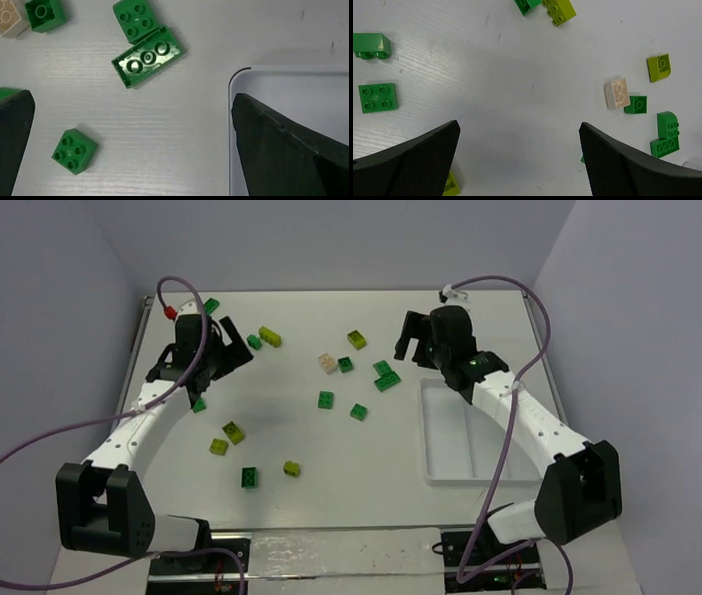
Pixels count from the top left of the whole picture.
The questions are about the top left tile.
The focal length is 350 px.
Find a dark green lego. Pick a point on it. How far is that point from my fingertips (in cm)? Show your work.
Where the fingertips would meet: pixel (131, 100), depth ≈ 14.9 cm
Dark green lego: pixel (74, 151), depth ≈ 33.1 cm
Forward = object depth - fingertip depth = 33.1 - 14.9 = 18.2 cm
Right of the fingertips ≈ -6.1 cm
Down from the fingertips ≈ 7.0 cm
Total distance = sqrt(forward^2 + right^2 + down^2) = sqrt(18.2^2 + (-6.1)^2 + 7.0^2) = 20.4 cm
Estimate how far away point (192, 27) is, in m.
0.327
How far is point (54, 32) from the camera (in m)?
0.369
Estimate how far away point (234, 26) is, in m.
0.316
